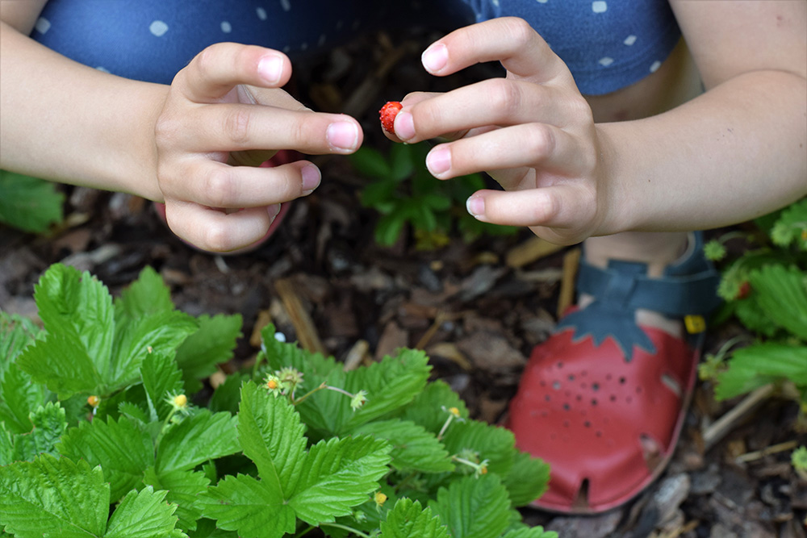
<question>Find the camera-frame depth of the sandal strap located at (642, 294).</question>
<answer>45.6 cm</answer>
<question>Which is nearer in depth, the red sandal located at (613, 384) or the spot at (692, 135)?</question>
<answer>The spot at (692, 135)</answer>
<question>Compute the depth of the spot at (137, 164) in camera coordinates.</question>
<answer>32.1 cm</answer>
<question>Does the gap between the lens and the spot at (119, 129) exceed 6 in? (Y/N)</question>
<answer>Y</answer>
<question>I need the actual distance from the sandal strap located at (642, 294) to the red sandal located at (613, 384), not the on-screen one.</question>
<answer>4.5 cm</answer>
